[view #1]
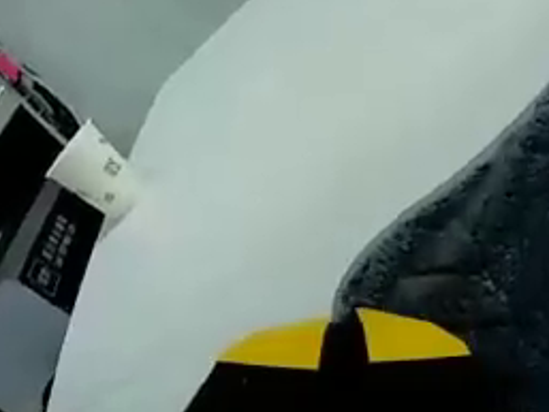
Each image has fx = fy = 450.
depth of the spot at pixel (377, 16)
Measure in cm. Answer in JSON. {"value_cm": 27.0}
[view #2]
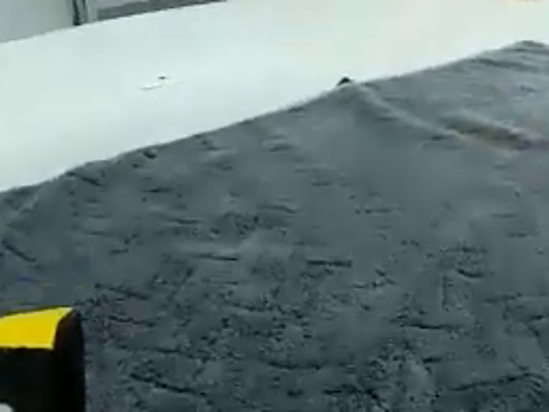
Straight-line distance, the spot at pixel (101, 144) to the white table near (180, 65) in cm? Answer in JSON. {"value_cm": 23.7}
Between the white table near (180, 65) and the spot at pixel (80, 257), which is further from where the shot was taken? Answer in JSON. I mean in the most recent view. {"value": "white table near (180, 65)"}
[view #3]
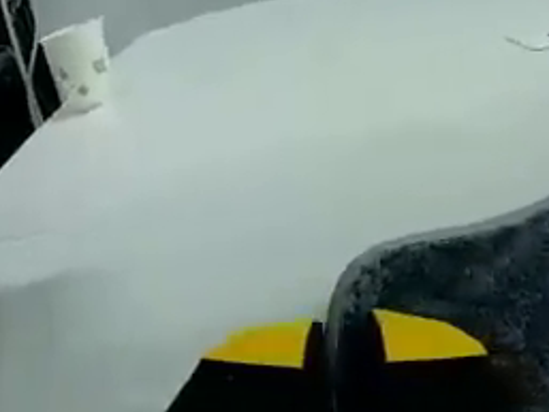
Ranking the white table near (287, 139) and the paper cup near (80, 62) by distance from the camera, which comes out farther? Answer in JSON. {"value": "paper cup"}
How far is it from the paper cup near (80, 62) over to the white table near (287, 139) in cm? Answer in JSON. {"value_cm": 26.8}
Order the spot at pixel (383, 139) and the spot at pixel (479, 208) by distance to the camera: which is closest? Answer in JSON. {"value": "spot at pixel (479, 208)"}
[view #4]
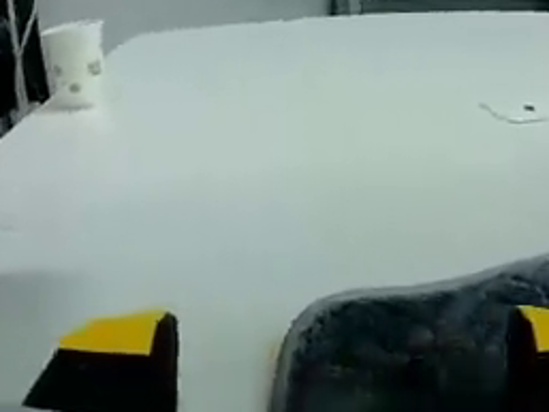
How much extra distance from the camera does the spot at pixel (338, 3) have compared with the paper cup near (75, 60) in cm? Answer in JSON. {"value_cm": 176.3}
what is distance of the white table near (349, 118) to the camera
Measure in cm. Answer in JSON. {"value_cm": 34.7}
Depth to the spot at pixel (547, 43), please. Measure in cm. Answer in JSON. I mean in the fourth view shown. {"value_cm": 54.7}
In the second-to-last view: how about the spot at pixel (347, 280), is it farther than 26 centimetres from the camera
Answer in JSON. {"value": false}
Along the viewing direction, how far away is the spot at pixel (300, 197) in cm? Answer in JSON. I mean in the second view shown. {"value_cm": 26.8}
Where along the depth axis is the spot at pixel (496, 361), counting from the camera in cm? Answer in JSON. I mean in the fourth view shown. {"value_cm": 13.1}
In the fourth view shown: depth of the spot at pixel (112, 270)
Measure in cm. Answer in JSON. {"value_cm": 20.7}
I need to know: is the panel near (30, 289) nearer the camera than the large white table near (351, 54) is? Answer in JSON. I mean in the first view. {"value": false}
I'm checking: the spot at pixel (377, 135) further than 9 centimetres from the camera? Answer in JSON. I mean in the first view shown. {"value": true}
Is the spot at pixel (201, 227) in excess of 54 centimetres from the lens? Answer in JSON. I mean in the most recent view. {"value": false}
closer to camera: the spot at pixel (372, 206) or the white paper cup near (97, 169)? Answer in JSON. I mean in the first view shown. {"value": "spot at pixel (372, 206)"}
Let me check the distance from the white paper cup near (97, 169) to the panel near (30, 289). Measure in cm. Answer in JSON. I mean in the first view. {"value_cm": 154.4}
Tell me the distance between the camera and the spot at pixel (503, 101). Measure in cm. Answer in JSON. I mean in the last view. {"value_cm": 35.3}
